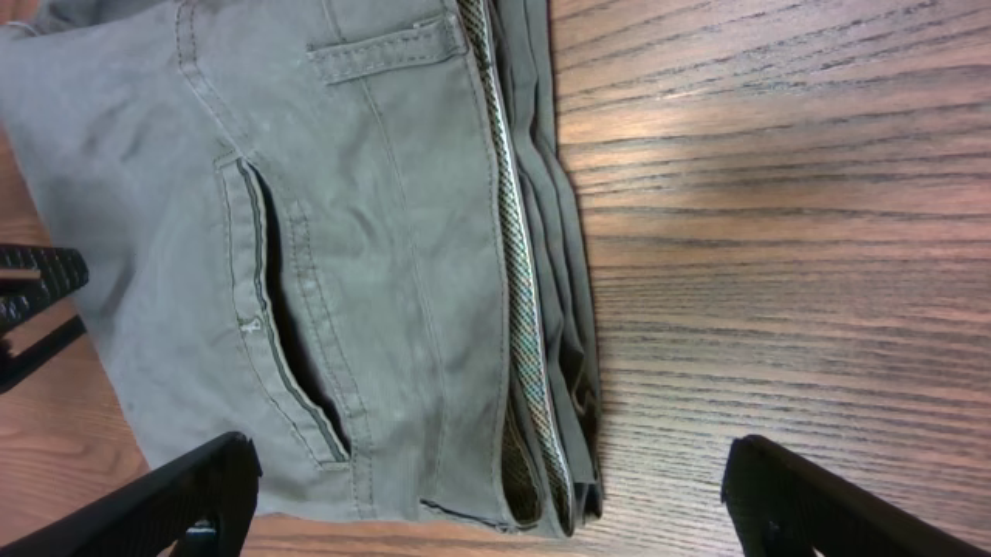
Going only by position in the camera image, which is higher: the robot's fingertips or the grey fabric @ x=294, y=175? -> the grey fabric @ x=294, y=175
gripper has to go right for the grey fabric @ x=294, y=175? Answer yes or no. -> no
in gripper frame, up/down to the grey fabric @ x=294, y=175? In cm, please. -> up: 2.8 cm
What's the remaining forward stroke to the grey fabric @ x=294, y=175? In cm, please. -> 11.2 cm
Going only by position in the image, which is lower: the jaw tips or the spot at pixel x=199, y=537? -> the spot at pixel x=199, y=537
